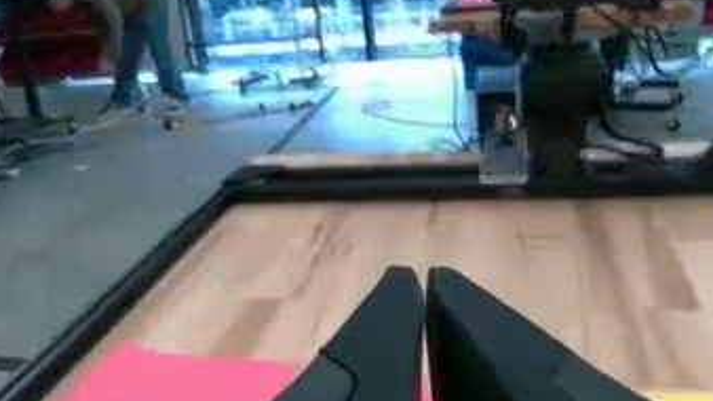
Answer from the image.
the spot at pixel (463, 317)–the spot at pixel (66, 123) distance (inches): 174.8
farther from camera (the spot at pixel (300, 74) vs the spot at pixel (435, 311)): spot at pixel (300, 74)
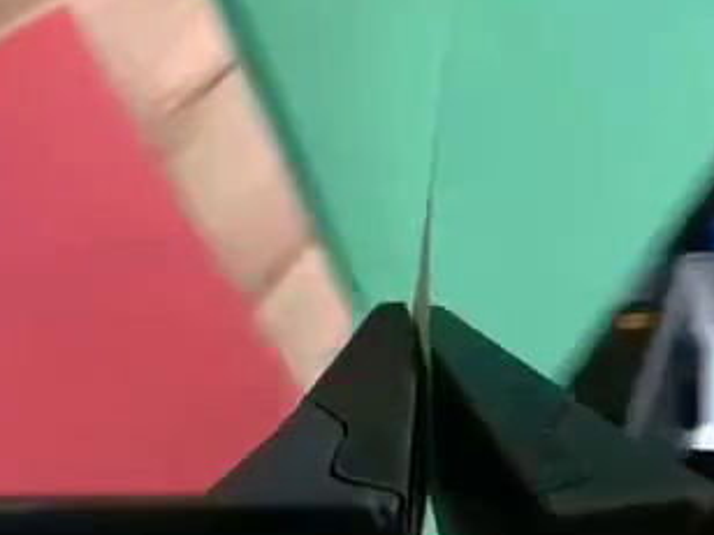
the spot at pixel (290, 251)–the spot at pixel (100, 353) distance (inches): 3.8
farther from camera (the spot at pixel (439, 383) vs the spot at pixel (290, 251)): spot at pixel (290, 251)
